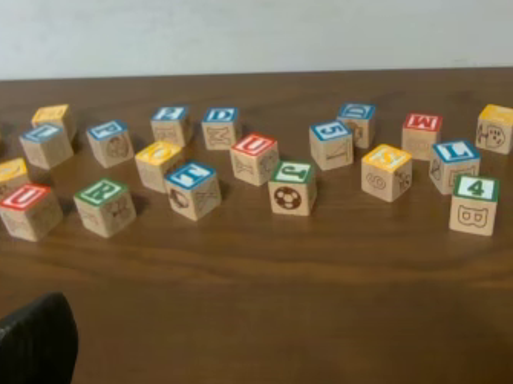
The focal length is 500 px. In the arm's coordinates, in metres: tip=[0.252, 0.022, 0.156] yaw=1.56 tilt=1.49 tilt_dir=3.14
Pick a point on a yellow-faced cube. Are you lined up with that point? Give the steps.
Yellow-faced cube: pixel (498, 124)
Where the gripper would land, going straight down: below the image
Error right in the image: about 0.150 m
Error up in the image: about 0.321 m
Image right, in the arm's axes = (cos(yaw), sin(yaw)) = (cos(1.56), sin(1.56)) = (0.011, 1.000)
Image up, in the arm's axes = (-sin(yaw), cos(yaw)) = (-1.000, 0.011)
Move = error right * image right + error up * image up = 0.150 * (0.011, 1.000) + 0.321 * (-1.000, 0.011) = (-0.319, 0.154) m
New position = tip + move = (0.252, 0.022) + (-0.319, 0.154) = (-0.067, 0.176) m
Distance to move = sqrt((-0.319)^2 + 0.154^2) = 0.354 m
Lined up (within 0.02 m)? 0.354 >= 0.02, so no
